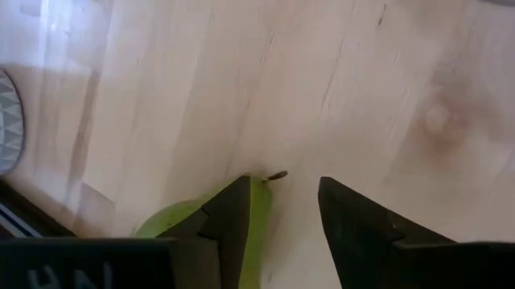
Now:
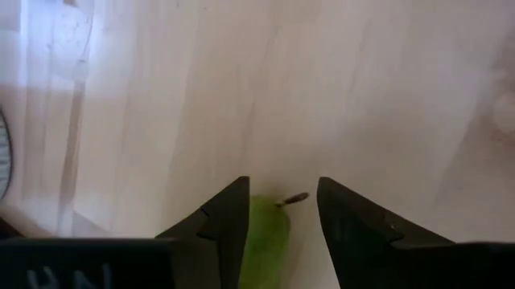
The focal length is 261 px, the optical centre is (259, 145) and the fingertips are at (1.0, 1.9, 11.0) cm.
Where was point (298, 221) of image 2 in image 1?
[278, 194]
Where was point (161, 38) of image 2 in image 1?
[172, 38]
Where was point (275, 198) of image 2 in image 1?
[261, 176]
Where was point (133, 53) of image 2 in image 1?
[146, 49]
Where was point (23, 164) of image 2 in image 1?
[36, 137]
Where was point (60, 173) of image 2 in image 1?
[72, 149]
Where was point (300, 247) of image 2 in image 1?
[279, 215]
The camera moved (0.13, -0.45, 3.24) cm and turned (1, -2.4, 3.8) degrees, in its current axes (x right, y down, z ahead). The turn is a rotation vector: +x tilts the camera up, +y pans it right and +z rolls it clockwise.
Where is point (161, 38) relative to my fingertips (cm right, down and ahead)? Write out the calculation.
Match in image 1: (172, 38)
Lens distortion: small
Corrected for the turn = (172, 38) rotated by (-1, 2.4, -3.8) degrees = (178, 50)
Shift in x = 178 - 161 = 17 px
Pixels from centre = 178 - 259 = -81 px
Depth = (focal length * move right - pixels from centre * move ahead) / shift = (261 * 0.13 - (-81) * 3.24) / 17 = (33.93 - (-262.44)) / 17 = 296.37 / 17 = 17.4 cm
Right of the camera = (x - centre x) * depth / focal length = (161 - 259) * 17.4 / 261 = -6.5 cm
Down from the camera = (y - centre y) * depth / focal length = (38 - 145) * 17.4 / 261 = -7.1 cm
From the fingertips = (right, down, depth) - fingertips = (-6.5, -7.1, 17.4) - (1.0, 1.9, 11.0) = (-7.5, -9.0, 6.4) cm
Would the fingertips close on that exact spot? no
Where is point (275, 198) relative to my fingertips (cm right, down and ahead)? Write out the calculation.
Match in image 1: (261, 176)
Lens distortion: small
Corrected for the turn = (261, 176) rotated by (-1, 2.4, -3.8) degrees = (274, 180)
Shift in y = 180 - 198 = -18 px
Pixels from centre = 180 - 145 = 35 px
Depth = (focal length * move down - pixels from centre * move ahead) / shift = (261 * (-0.45) - 35 * 3.24) / (-18) = (-117.45 - 113.4) / (-18) = -230.85 / (-18) = 12.8 cm
Right of the camera = (x - centre x) * depth / focal length = (275 - 259) * 12.8 / 261 = 0.8 cm
Down from the camera = (y - centre y) * depth / focal length = (198 - 145) * 12.8 / 261 = 2.6 cm
From the fingertips = (right, down, depth) - fingertips = (0.8, 2.6, 12.8) - (1.0, 1.9, 11.0) = (-0.2, 0.7, 1.8) cm
Would the fingertips close on that exact spot? maybe
